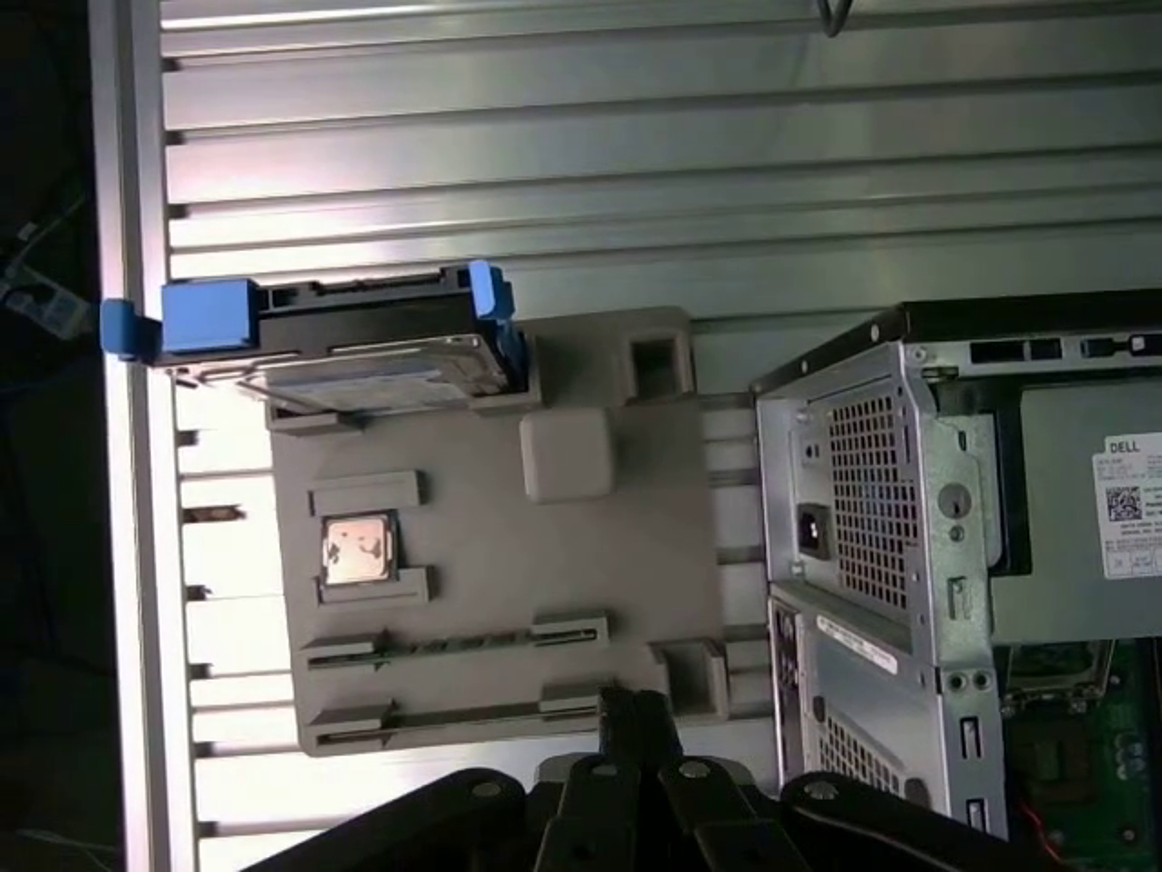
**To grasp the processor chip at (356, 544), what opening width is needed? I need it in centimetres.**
Best guess: 3.5 centimetres.

